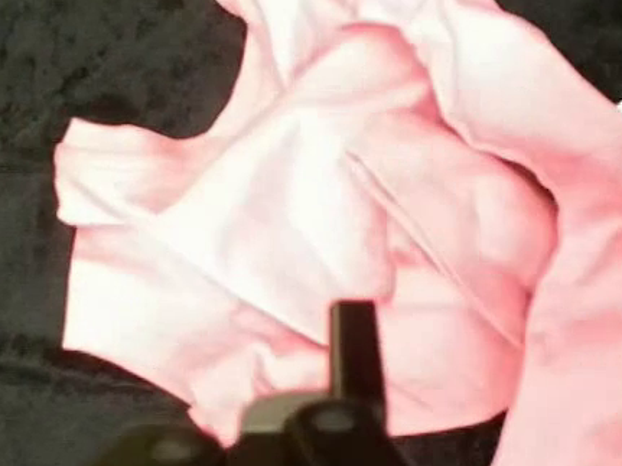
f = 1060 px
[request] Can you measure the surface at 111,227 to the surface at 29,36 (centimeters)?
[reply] ~9.7 cm
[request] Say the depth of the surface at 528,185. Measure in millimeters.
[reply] Estimated at 439 mm.
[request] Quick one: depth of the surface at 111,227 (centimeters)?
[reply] The depth is 48.1 cm.
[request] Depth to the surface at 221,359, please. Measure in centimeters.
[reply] Estimated at 47.2 cm.
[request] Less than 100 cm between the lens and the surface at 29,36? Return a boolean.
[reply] True
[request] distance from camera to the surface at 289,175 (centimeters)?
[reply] About 44.0 cm from the camera.
